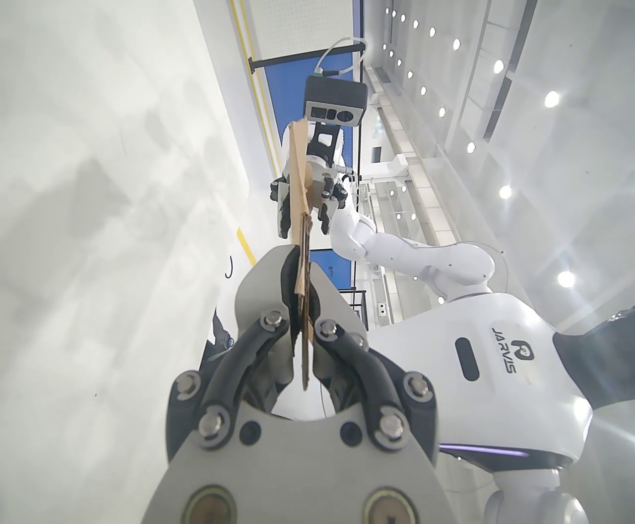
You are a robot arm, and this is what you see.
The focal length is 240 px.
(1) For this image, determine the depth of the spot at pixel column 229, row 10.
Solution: I'd estimate 195.9 centimetres.
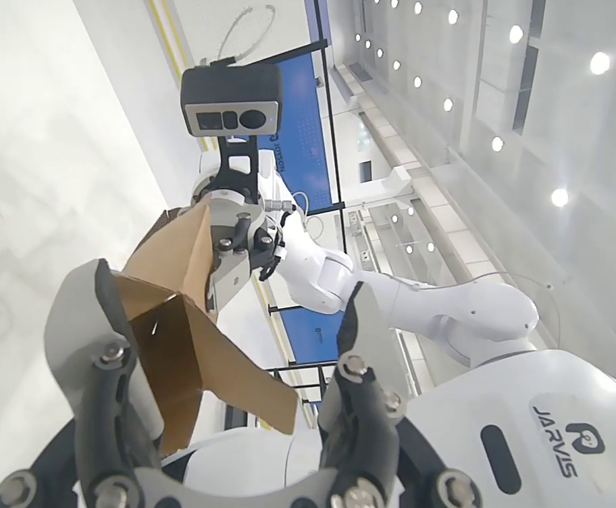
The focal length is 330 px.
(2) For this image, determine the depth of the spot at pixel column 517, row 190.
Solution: I'd estimate 467.0 centimetres.
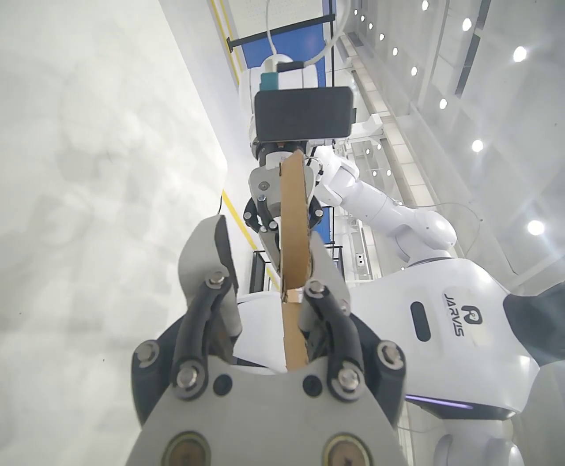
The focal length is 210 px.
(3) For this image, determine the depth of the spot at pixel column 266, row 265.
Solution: I'd estimate 310.5 centimetres.
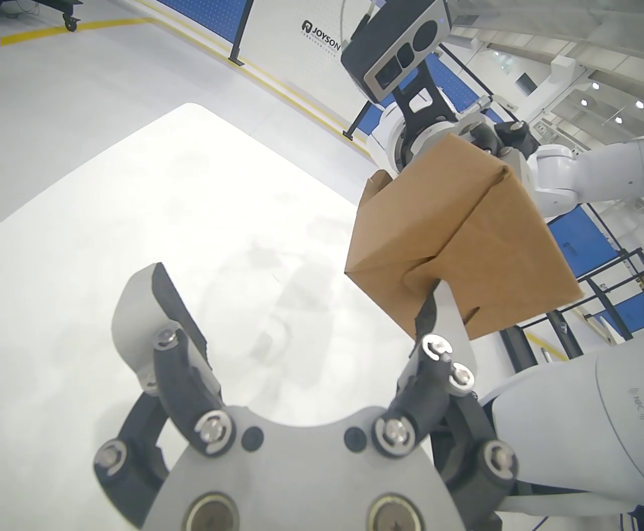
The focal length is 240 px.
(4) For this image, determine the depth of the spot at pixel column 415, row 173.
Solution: I'd estimate 13.4 centimetres.
